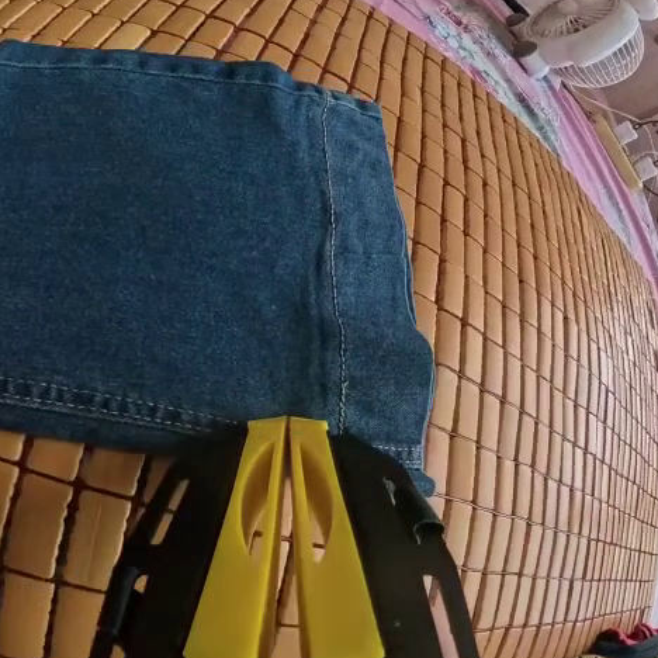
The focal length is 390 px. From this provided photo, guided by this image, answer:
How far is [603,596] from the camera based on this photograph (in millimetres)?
293

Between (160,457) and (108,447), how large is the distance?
2.1cm

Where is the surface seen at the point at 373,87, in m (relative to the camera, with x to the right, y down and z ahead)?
(0.039, -0.198, 0.299)

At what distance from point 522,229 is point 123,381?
0.353m

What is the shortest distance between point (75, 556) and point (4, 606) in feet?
0.124

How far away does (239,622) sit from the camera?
0.053m

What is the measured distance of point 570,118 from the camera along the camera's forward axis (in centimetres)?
63.1

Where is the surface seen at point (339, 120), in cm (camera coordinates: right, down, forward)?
(0.9, -13.8, 24.8)

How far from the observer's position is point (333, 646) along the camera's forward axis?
5.1cm

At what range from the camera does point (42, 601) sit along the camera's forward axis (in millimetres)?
97

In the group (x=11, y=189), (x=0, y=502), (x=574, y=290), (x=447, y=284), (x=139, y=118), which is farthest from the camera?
(x=574, y=290)

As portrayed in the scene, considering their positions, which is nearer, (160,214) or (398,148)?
(160,214)

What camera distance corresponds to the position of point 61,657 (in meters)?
0.091

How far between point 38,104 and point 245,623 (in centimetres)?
23.8

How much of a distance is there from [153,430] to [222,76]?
0.204 m

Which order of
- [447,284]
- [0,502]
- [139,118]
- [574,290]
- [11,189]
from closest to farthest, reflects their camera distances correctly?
[0,502] → [11,189] → [139,118] → [447,284] → [574,290]

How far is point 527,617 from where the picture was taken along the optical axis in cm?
22.3

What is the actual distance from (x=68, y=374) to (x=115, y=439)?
3.2 centimetres

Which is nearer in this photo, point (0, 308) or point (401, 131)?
point (0, 308)

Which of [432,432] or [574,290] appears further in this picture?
[574,290]

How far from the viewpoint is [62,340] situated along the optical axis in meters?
0.132

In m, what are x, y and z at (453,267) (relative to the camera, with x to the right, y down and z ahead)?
(0.086, -0.045, 0.271)

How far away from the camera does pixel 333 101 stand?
0.831ft
